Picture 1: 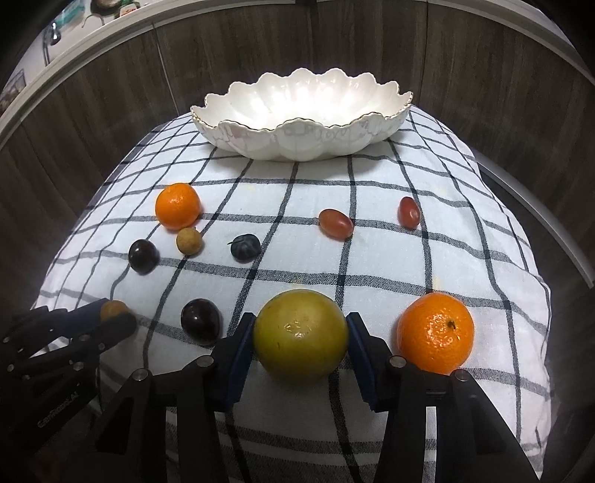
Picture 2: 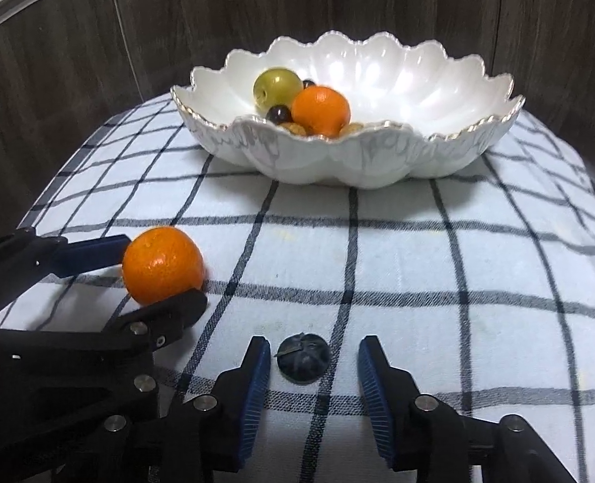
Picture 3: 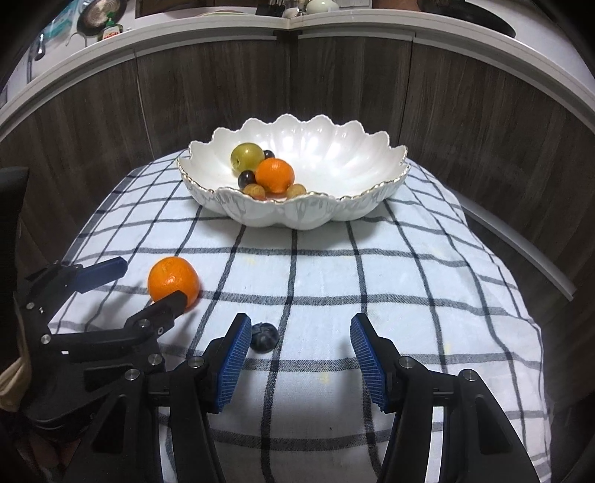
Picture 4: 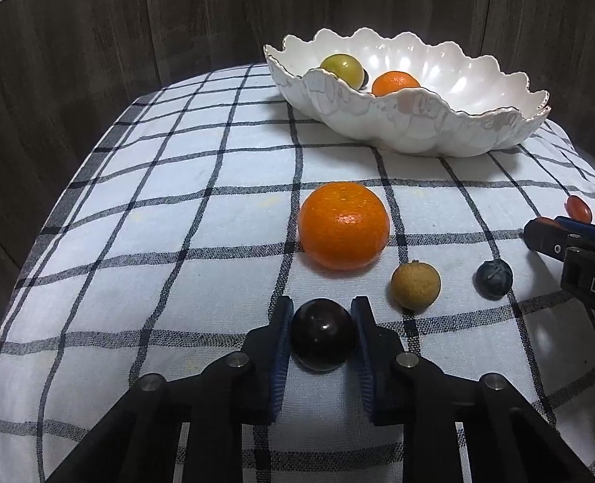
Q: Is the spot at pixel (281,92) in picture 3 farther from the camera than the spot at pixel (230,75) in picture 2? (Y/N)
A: Y
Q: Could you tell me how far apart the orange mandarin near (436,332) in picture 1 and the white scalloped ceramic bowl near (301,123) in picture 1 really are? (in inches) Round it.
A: 6
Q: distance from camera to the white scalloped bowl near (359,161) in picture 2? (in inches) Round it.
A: 6
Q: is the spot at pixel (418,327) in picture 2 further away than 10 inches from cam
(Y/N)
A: N
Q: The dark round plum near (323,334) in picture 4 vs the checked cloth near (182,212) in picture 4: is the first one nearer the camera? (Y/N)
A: Y
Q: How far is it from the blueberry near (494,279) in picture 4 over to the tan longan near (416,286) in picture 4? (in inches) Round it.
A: 2
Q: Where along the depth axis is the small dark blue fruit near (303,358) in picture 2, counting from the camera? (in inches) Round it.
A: 5
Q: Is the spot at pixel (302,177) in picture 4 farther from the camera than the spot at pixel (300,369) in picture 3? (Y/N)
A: Y
